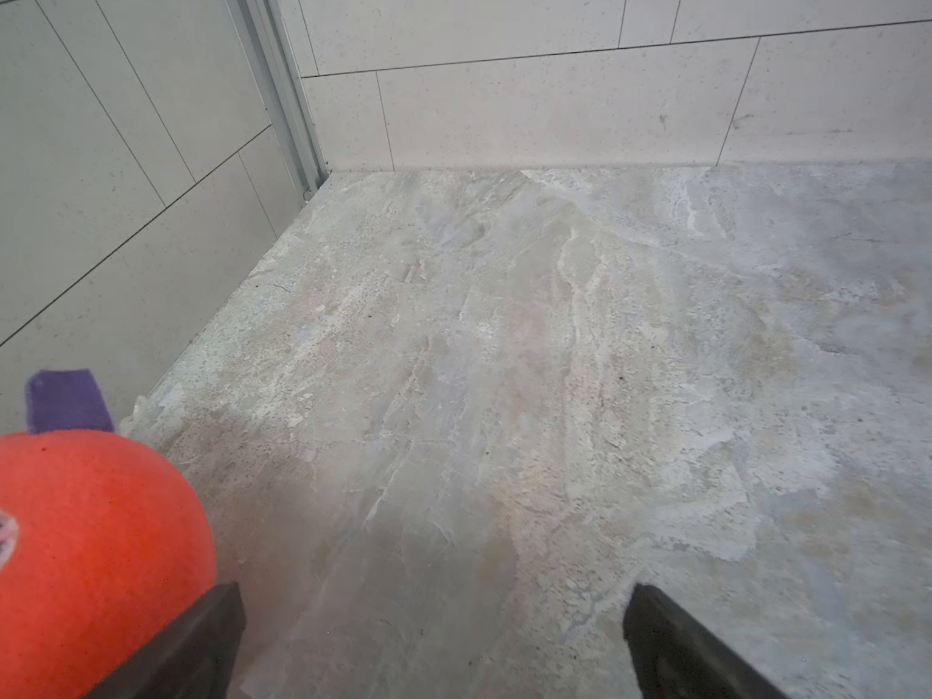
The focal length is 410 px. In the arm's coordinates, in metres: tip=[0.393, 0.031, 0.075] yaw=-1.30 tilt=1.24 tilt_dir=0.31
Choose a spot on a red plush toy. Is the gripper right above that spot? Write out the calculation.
Red plush toy: at (41, 543)
Where the gripper would land: (461, 660)
Gap right in the image ≈ -0.090 m
Gap up in the image ≈ 0.008 m
Image right, in the arm's axes = (cos(yaw), sin(yaw)) = (cos(-1.30), sin(-1.30)) = (0.267, -0.964)
Image up, in the arm's axes = (-sin(yaw), cos(yaw)) = (0.964, 0.267)
Move = gap right × image right + gap up × image up = -0.090 × (0.267, -0.964) + 0.008 × (0.964, 0.267) = (-0.016, 0.089) m
Goal = tip + move = (0.393, 0.031) + (-0.016, 0.089) = (0.377, 0.120) m
Length of the move = √((-0.016)² + 0.089²) = 0.090 m
Lined up (within 0.02 m)? 0.090 ≥ 0.02, so no
